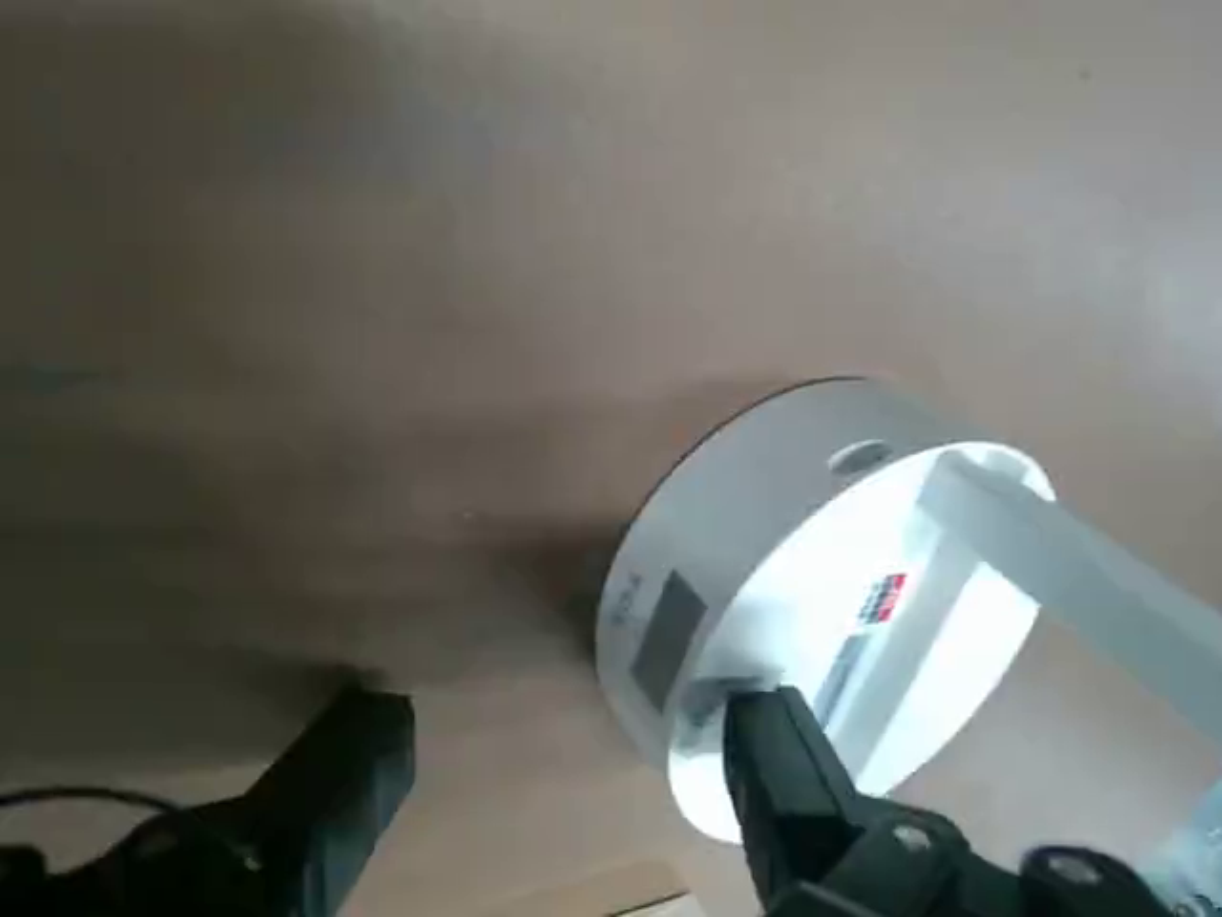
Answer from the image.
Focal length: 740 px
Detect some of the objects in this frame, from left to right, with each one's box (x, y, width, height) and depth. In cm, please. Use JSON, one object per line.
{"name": "white cylindrical container", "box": [598, 378, 454, 463], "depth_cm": 14.2}
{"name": "translucent plastic strip", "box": [918, 453, 304, 292], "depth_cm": 11.1}

